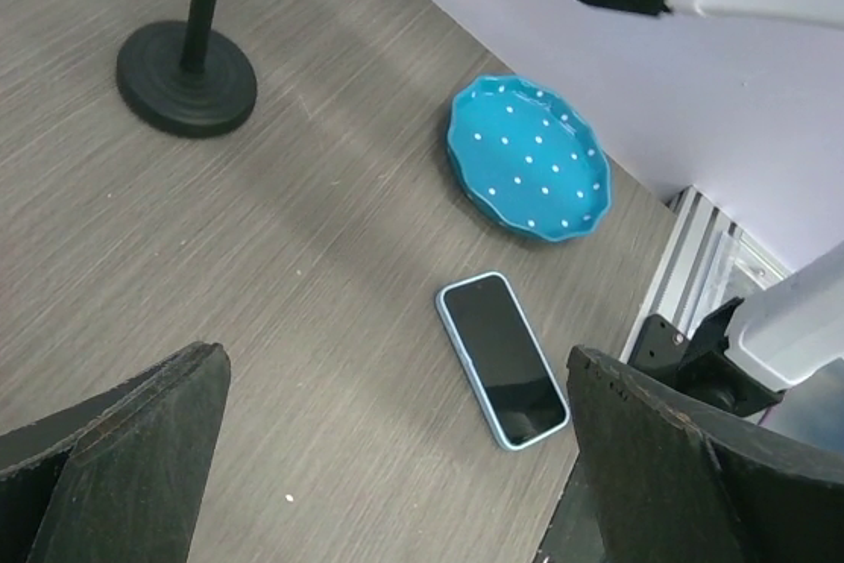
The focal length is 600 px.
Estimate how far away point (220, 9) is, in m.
0.552
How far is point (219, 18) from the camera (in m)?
0.547
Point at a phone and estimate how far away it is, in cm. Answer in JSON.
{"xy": [497, 348], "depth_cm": 52.2}
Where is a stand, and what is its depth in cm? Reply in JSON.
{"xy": [187, 81], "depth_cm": 48.8}
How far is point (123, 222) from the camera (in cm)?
44.3
